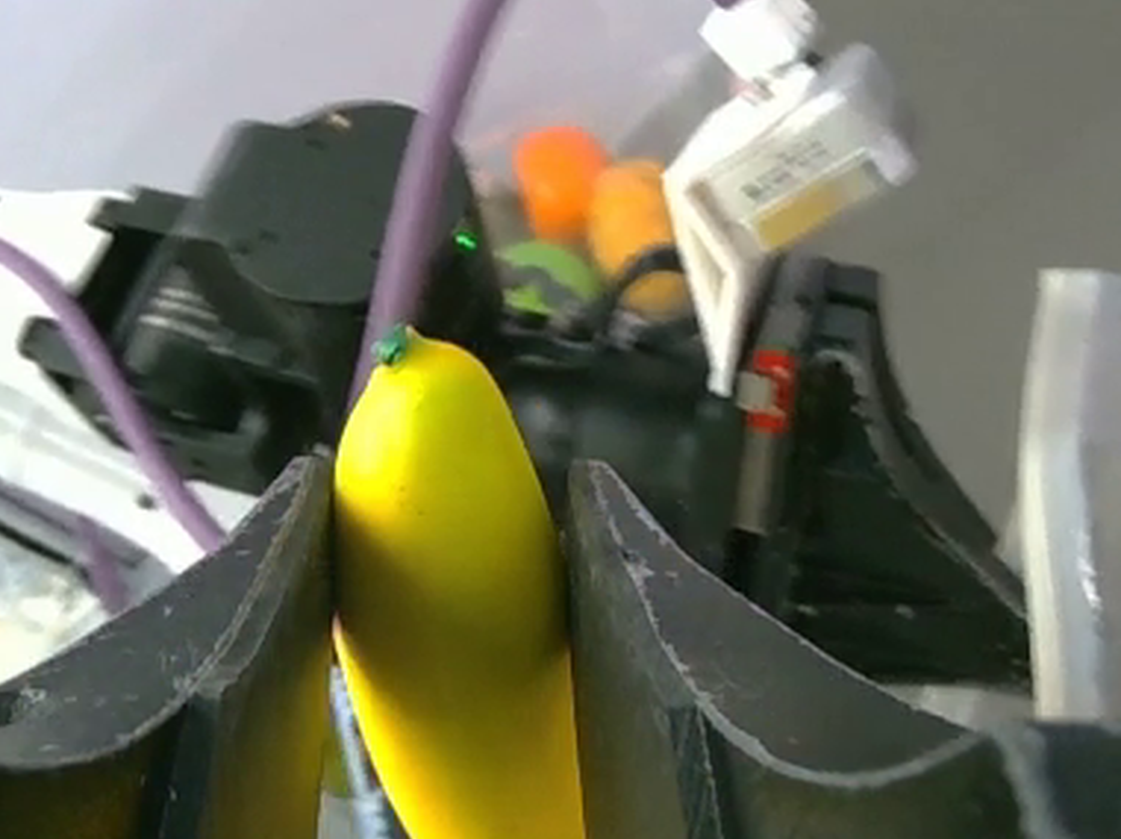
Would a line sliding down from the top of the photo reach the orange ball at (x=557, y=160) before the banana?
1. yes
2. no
1. yes
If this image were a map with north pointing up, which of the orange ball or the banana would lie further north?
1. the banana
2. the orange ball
2. the orange ball
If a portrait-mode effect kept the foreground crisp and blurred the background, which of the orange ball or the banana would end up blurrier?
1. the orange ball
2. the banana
1. the orange ball
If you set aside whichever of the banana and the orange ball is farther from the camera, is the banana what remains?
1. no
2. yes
2. yes
